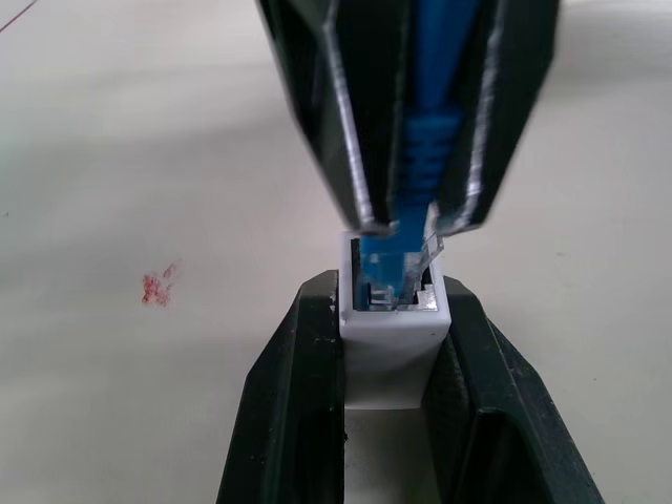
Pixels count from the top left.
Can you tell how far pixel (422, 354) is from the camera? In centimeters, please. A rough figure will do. It's about 7 cm away.
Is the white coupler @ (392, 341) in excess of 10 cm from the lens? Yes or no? No
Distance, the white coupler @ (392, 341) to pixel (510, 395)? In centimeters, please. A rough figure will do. They're about 2 cm apart.
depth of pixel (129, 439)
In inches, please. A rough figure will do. The camera is 4 in from pixel (129, 439).
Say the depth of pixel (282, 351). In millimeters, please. It's roughly 67 mm from the lens.
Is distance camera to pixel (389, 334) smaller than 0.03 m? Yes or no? No
